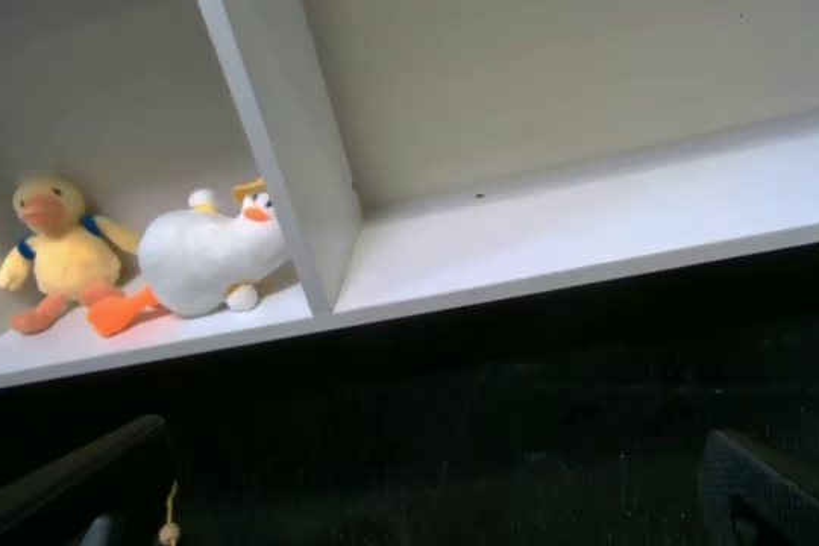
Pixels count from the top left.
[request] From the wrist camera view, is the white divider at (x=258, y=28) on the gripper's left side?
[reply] Yes.
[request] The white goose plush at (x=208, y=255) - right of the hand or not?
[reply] No.
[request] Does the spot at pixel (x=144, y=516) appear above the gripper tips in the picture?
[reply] No.
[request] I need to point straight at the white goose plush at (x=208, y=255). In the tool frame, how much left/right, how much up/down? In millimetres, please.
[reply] Go 140 millimetres left and 71 millimetres down.
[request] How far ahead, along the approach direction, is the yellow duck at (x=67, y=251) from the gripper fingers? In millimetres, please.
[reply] About 301 millimetres along the axis.
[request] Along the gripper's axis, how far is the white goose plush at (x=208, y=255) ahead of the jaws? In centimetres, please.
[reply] Approx. 22.5 centimetres.
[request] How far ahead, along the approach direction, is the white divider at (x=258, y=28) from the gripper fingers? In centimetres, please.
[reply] The white divider at (x=258, y=28) is 23.9 centimetres ahead.
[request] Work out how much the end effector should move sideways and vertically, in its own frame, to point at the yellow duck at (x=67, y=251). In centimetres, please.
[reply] In the tool frame, pointing the fingers straight at the yellow duck at (x=67, y=251) calls for a shift of 29.7 centimetres left and 10.5 centimetres down.
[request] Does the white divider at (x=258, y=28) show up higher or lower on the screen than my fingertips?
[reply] In the image, the white divider at (x=258, y=28) appears higher than the fingertips.
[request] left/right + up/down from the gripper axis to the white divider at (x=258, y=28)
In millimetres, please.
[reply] Move the gripper 91 millimetres left and 66 millimetres up.
